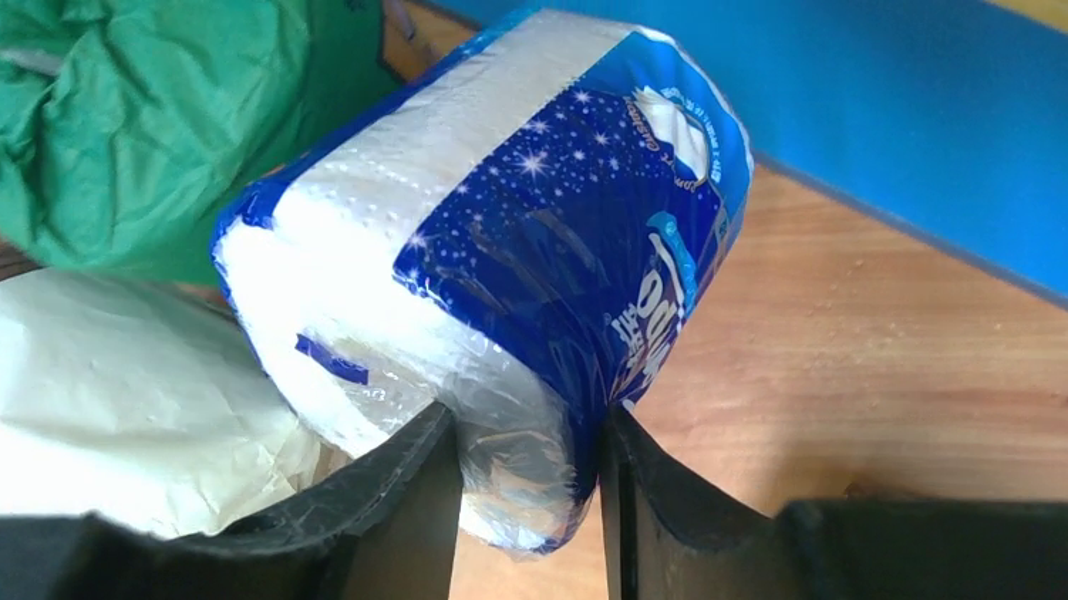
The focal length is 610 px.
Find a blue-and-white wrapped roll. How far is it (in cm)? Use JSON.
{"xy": [528, 256], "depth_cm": 11.3}
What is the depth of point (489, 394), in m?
0.113
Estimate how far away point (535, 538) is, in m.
0.139
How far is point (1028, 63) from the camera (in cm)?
22.1
